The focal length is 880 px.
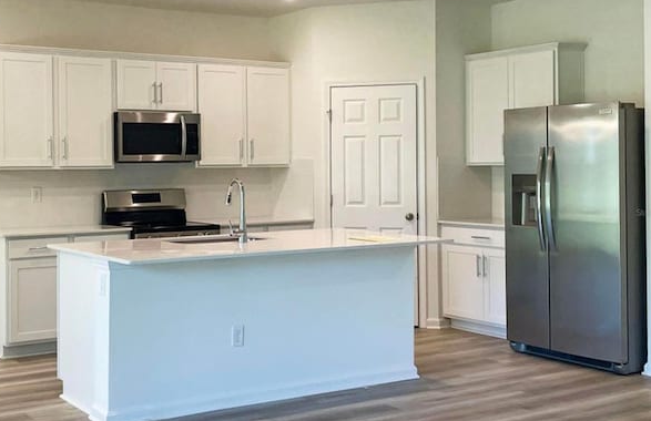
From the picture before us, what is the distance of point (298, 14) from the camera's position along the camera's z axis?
732cm

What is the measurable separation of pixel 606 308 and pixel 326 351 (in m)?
1.77

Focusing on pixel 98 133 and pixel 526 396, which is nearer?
pixel 526 396

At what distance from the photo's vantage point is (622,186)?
17.5 ft

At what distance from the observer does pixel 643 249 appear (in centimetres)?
547

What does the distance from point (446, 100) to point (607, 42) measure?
4.25 ft

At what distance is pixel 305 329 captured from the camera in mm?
4971

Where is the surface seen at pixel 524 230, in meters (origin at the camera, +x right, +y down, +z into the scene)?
(1.33, 0.14, 5.90)

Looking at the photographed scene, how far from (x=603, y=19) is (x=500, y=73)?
85cm

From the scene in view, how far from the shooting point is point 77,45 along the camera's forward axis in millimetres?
6703

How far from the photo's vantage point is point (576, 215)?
18.2ft

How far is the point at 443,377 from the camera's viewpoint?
17.6 ft

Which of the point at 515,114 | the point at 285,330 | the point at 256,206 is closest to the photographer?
the point at 285,330

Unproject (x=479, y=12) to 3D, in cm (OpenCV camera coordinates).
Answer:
(125, -161, 716)

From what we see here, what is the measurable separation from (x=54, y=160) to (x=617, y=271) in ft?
12.8

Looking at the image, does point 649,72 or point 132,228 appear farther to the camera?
point 132,228

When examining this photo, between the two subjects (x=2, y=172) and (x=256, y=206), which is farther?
(x=256, y=206)

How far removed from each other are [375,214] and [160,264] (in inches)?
117

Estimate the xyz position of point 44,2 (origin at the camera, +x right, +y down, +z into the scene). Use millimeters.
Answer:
(-2099, -1556, 6577)

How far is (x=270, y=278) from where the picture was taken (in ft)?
15.8

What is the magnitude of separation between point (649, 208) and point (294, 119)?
313cm

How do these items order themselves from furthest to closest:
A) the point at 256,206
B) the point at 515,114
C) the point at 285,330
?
the point at 256,206 > the point at 515,114 > the point at 285,330

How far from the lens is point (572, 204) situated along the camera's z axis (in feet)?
18.2
